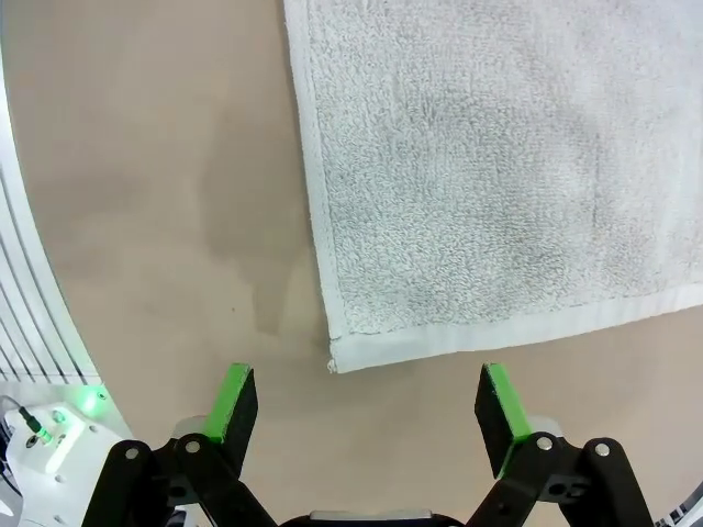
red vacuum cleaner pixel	No red vacuum cleaner in view
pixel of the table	143,165
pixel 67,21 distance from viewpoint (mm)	96
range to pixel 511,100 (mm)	123
